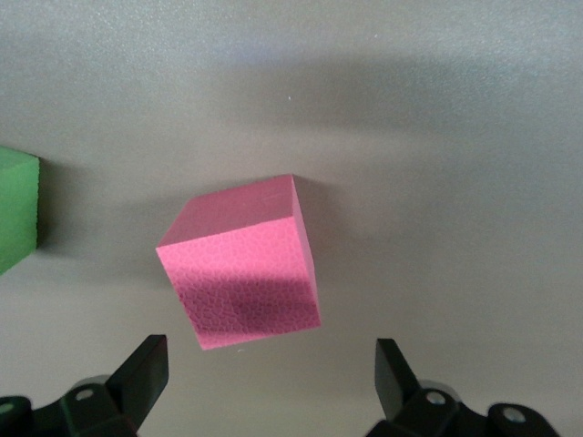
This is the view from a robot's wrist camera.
Q: Given the point at (160, 288) and the red block near (245, 262), return the one closer to the camera.
A: The red block near (245, 262)
Q: Could you check which is nearer to the camera, the point at (340, 356) or the point at (286, 89)?
A: The point at (286, 89)
Q: Depth reading at the point at (408, 253)?
A: Roughly 22.2 centimeters
Q: Nearer to camera: the point at (220, 123), or the point at (176, 266)?
A: The point at (176, 266)
Q: How far is it from the red block near (245, 262) over to the green block near (15, 208)?
A: Roughly 12.7 centimeters
Q: How far would I have to move to get from the point at (160, 288) to the point at (408, 253) in a straight line?
A: Roughly 15.9 centimeters
Q: the green block near (15, 208) further than 7.2 centimeters from cam
Return a boolean.
A: True
Q: Looking at this photo, what's the depth of the point at (435, 78)?
A: Roughly 17.8 centimeters
